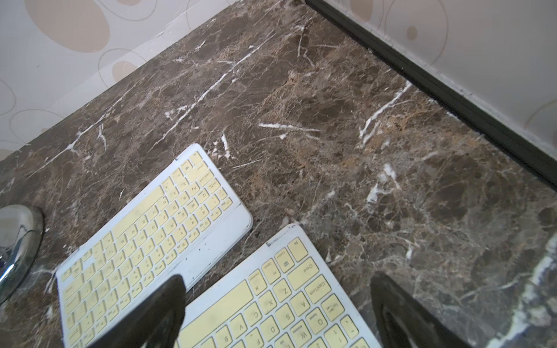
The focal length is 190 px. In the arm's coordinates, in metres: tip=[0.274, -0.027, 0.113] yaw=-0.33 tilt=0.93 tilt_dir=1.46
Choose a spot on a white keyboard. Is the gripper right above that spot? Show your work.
White keyboard: at (186, 219)
Where the gripper would land: (307, 278)
Offset right in the image ≈ -0.144 m
Offset up in the image ≈ 0.056 m
Image right, in the arm's axes = (cos(yaw), sin(yaw)) = (cos(-0.33), sin(-0.33)) = (0.946, -0.324)
Image up, in the arm's axes = (-sin(yaw), cos(yaw)) = (0.324, 0.946)
Move = offset right × image right + offset up × image up = -0.144 × (0.946, -0.324) + 0.056 × (0.324, 0.946) = (-0.118, 0.100) m
Target = tip + move = (0.274, -0.027) + (-0.118, 0.100) = (0.156, 0.073) m
Length of the move = √((-0.118)² + 0.100²) = 0.155 m
Lined up (within 0.02 m)? 0.155 ≥ 0.02, so no
